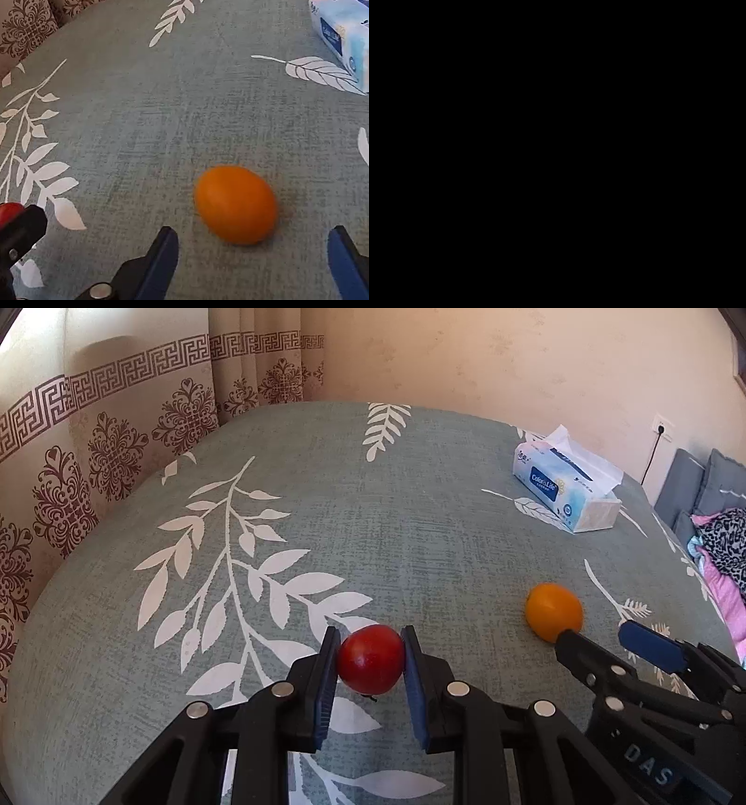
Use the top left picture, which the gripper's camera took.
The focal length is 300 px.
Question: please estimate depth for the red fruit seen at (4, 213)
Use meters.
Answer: Around 0.143 m.

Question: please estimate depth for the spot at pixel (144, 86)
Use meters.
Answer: Around 0.276 m.

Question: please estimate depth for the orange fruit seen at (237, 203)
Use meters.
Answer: Around 0.136 m.

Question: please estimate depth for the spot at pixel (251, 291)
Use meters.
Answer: Around 0.131 m.

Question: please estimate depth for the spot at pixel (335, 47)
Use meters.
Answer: Around 0.227 m.

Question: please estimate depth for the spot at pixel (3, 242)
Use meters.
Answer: Around 0.118 m.

